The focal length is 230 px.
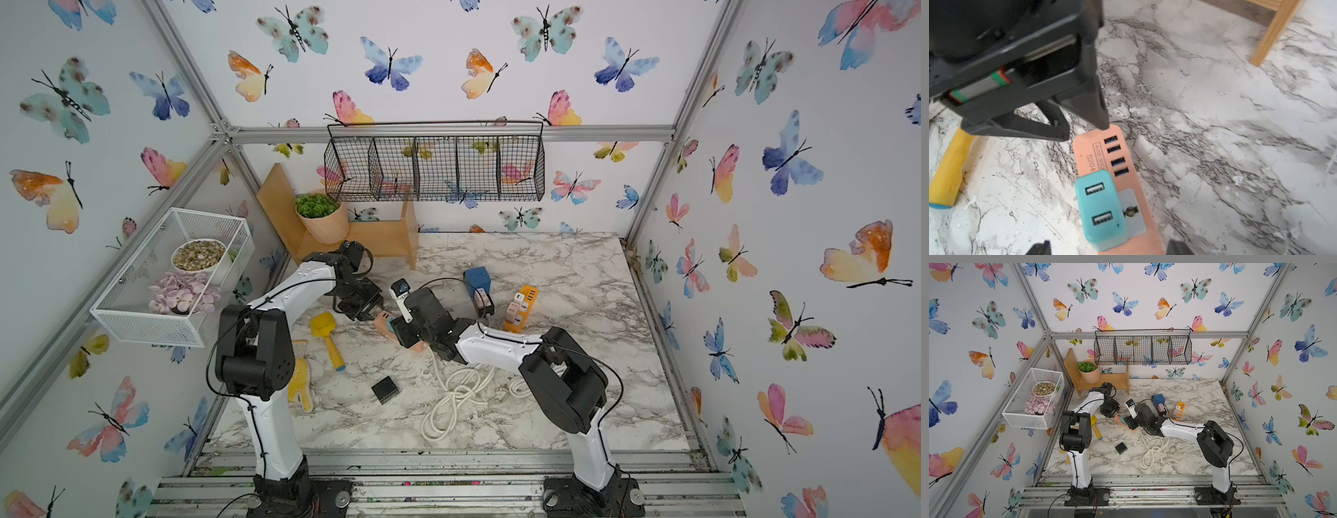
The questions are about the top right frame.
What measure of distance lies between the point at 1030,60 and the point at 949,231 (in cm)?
21.3

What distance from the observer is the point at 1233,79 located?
0.288 meters

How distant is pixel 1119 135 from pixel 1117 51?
0.138 metres

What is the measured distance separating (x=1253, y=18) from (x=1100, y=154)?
0.279 meters

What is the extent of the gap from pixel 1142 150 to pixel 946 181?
196 mm

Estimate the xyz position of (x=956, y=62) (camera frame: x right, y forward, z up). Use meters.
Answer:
(-0.073, 0.086, 0.025)

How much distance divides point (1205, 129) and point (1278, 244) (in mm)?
109

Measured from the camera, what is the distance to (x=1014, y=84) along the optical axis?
0.091 meters

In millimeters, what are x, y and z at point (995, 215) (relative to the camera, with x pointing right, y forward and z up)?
(-134, 209, -81)

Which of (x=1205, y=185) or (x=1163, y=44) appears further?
(x=1163, y=44)

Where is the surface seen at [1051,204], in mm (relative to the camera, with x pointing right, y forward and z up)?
(-80, 216, -70)

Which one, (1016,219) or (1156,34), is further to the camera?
(1156,34)

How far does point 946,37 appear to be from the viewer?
0.075 metres

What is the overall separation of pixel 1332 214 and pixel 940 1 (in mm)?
295

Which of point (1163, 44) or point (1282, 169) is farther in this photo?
point (1163, 44)

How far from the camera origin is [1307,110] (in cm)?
26.9

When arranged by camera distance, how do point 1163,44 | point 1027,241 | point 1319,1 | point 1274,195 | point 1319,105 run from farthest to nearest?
point 1319,1, point 1163,44, point 1319,105, point 1274,195, point 1027,241

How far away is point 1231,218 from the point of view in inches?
8.51

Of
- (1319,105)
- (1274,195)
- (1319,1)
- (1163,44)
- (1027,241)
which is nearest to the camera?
(1027,241)

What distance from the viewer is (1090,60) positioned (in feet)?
0.330

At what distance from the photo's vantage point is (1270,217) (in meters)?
0.218

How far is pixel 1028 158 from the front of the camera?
0.237 meters

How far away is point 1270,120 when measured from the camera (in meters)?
0.263
